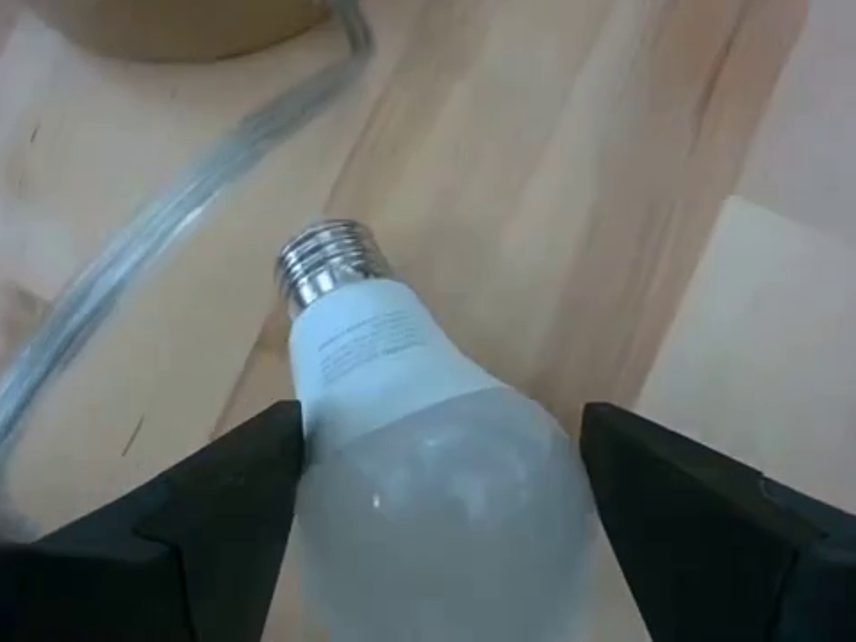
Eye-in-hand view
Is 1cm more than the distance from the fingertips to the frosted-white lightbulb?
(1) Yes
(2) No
2
